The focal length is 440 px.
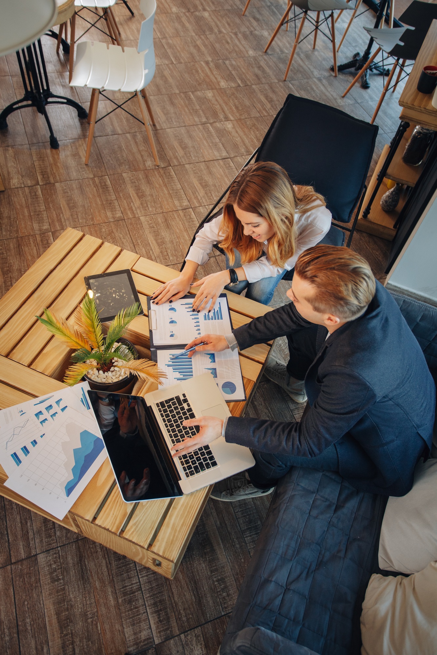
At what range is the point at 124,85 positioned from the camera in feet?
9.12

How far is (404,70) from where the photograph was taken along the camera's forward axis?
3973mm

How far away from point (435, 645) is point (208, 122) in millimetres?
3485

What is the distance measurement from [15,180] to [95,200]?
1.83 ft

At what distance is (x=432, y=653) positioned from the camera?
1088mm

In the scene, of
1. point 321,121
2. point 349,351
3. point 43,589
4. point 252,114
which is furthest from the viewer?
point 252,114

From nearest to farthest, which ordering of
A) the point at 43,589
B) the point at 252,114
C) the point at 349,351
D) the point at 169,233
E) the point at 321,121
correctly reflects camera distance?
the point at 349,351 < the point at 43,589 < the point at 321,121 < the point at 169,233 < the point at 252,114

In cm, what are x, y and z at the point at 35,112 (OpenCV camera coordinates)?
(-139, -163, 332)

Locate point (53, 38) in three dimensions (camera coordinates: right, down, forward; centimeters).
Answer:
(-144, -252, 382)

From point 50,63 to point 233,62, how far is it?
161 cm

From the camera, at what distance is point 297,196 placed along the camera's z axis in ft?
5.79

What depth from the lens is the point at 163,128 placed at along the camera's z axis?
341 centimetres

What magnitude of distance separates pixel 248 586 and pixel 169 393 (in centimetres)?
64

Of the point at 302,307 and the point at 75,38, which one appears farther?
the point at 75,38

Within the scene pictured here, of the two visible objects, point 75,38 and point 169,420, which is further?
point 75,38

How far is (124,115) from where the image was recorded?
342 cm

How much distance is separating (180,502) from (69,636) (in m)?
0.77

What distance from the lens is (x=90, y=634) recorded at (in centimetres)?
160

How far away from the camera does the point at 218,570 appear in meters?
1.76

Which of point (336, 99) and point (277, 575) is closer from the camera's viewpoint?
point (277, 575)

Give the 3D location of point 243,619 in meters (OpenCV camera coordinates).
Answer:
(0.07, 0.84, 1.26)

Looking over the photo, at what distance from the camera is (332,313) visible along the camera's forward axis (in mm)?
1266

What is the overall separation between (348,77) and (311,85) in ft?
1.47
